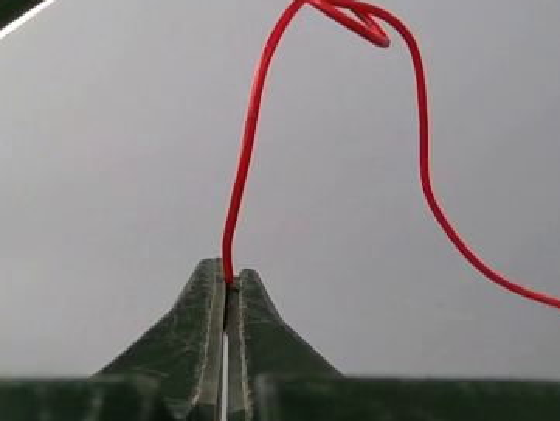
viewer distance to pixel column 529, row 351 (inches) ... 33
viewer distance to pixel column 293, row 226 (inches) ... 30
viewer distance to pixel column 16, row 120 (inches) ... 27
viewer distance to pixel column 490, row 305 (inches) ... 32
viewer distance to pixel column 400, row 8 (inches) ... 29
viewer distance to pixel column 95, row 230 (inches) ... 28
